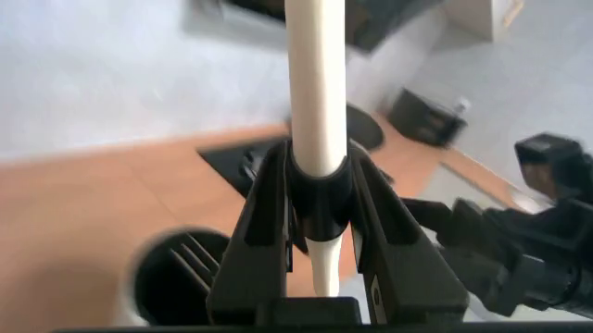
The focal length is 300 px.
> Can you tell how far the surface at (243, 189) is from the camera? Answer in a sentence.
The z-distance from the camera to the surface at (243, 189) is 794 mm.
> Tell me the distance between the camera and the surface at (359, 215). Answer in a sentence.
The surface at (359, 215) sits 89 mm from the camera.
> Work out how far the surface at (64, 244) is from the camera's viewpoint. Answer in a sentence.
In this image, the depth of the surface at (64, 244) is roughly 477 mm.
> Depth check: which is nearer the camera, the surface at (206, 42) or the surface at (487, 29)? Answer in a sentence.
Out of the surface at (206, 42) and the surface at (487, 29), closest to the camera is the surface at (206, 42).
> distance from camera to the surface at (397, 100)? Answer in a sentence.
Seen from the camera, the surface at (397, 100) lies at a depth of 1702 mm.
